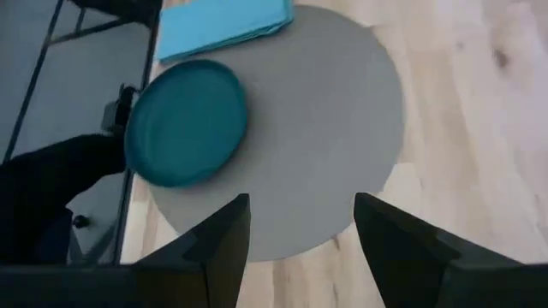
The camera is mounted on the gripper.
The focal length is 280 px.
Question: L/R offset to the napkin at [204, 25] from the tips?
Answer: Roughly 132 mm left.

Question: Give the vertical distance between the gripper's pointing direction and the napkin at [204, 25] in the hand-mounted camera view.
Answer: The napkin at [204, 25] is 100 mm up.

